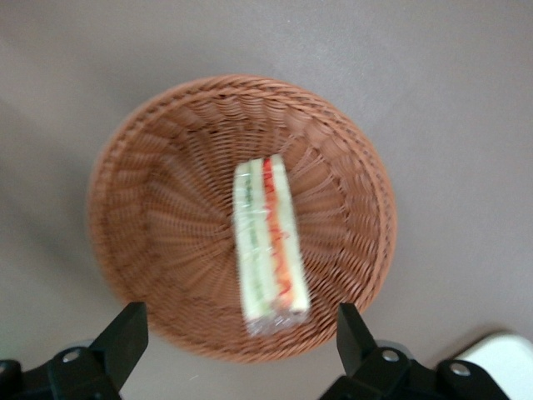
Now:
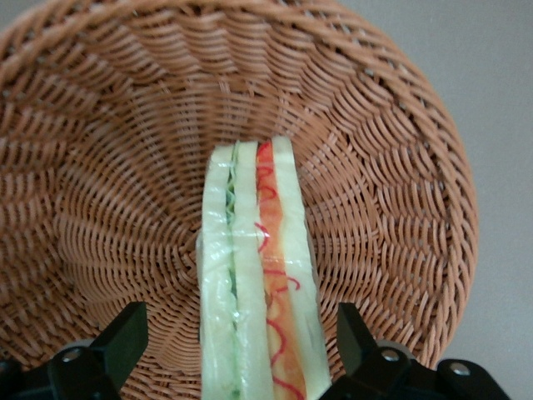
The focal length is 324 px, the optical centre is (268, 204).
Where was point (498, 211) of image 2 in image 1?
[424, 187]
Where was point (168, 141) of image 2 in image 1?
[210, 162]
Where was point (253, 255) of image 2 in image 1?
[263, 222]
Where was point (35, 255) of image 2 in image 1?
[136, 236]
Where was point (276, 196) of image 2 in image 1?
[274, 190]
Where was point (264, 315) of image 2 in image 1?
[270, 251]
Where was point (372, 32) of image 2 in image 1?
[318, 99]
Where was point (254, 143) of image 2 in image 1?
[260, 159]
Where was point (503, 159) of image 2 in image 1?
[422, 154]
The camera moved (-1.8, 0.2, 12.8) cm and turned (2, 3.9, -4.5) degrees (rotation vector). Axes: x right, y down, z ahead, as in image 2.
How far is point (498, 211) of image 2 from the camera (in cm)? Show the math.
In image 1: (424, 187)
Lens distortion: small
With the camera's turn undone = (424, 187) rotated by (-2, -3.9, 4.5) degrees = (398, 210)
Disparity in x = 398 - 498 = -100 px
Pixels from centre = 398 - 268 = 130 px
Depth = (focal length * move right - pixels from centre * move ahead) / disparity = (324 * (-1.8) - 130 * 12.8) / (-100) = (-583.2 - 1664) / (-100) = -2247.2 / (-100) = 22.5 cm
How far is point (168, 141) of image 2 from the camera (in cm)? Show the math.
In image 1: (210, 162)
Lens distortion: small
With the camera's turn undone = (210, 162) rotated by (-2, -3.9, 4.5) degrees = (190, 168)
Disparity in y = 168 - 141 = 27 px
Pixels from centre = 168 - 204 = -36 px
Depth = (focal length * move down - pixels from centre * move ahead) / disparity = (324 * 0.2 - (-36) * 12.8) / 27 = (64.8 - (-460.8)) / 27 = 525.6 / 27 = 19.5 cm
